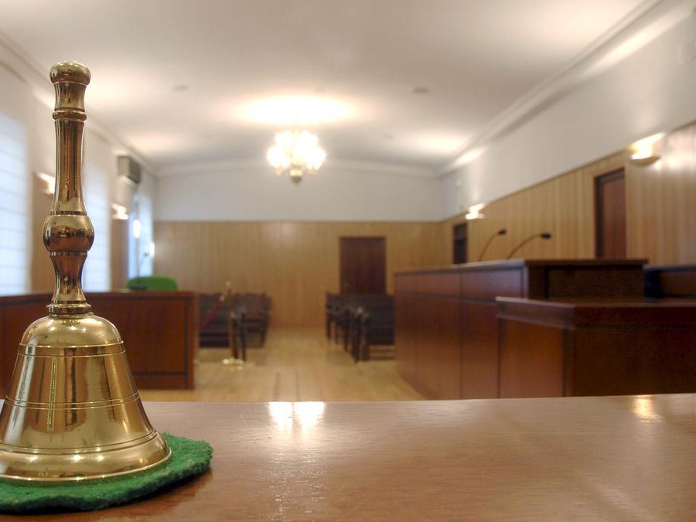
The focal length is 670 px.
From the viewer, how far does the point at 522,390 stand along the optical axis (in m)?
3.08

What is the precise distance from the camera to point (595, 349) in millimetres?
2452

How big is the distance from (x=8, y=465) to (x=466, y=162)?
12.9 m

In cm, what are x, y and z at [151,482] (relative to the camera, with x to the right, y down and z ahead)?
(-13, 15, 44)

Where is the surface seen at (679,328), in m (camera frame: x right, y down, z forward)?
(1.21, 0.25, 2.43)

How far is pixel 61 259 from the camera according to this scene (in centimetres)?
51

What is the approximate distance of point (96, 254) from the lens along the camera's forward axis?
33.5ft

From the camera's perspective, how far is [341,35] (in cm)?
705

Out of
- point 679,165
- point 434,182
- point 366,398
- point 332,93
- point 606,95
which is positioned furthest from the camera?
point 434,182

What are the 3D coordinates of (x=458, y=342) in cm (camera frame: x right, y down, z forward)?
(75, 56, 455)

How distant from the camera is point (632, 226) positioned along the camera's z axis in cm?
702

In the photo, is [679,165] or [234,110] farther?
[234,110]

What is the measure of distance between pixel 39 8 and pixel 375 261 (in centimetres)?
986

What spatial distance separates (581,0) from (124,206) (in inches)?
336

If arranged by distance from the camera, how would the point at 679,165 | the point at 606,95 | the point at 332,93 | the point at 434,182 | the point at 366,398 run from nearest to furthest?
1. the point at 366,398
2. the point at 679,165
3. the point at 606,95
4. the point at 332,93
5. the point at 434,182

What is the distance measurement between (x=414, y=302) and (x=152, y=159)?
9092 mm

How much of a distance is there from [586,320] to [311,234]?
12500 mm

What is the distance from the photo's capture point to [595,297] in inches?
136

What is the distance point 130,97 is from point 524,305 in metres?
7.48

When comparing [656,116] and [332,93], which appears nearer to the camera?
[656,116]

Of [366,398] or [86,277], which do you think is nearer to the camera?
[366,398]

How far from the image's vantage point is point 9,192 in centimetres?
712

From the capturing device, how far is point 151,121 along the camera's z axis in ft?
34.2
